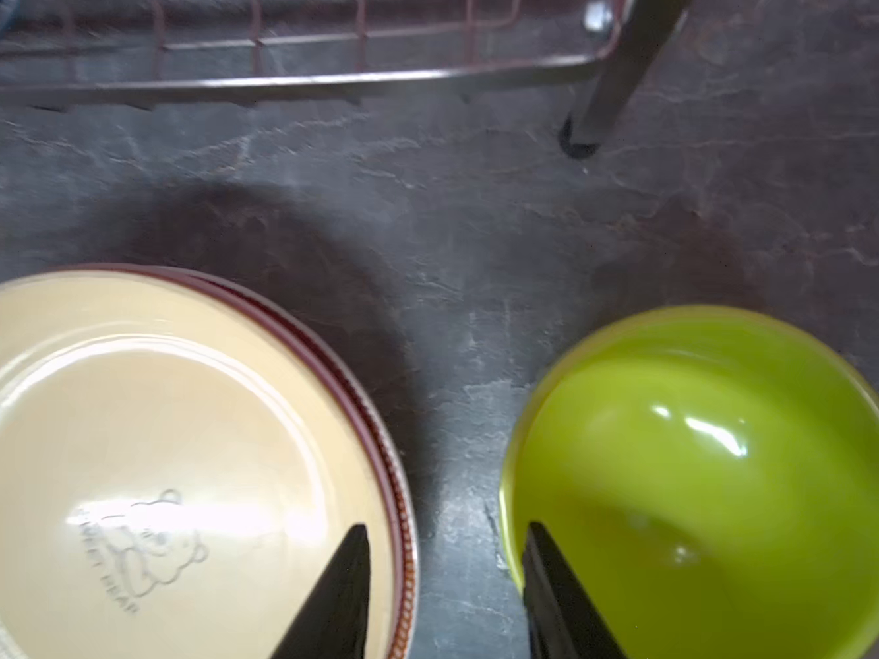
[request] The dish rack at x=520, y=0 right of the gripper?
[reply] Yes.
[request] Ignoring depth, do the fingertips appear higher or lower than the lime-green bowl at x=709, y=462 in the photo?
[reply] Lower.
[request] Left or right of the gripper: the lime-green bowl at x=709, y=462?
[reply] Right.
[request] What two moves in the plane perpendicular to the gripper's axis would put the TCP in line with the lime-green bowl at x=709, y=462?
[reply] 3.8 in to the right and 1.2 in down.
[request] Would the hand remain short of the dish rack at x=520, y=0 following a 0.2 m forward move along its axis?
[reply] No.
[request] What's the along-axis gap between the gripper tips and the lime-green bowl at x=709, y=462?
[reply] ~2.0 in.
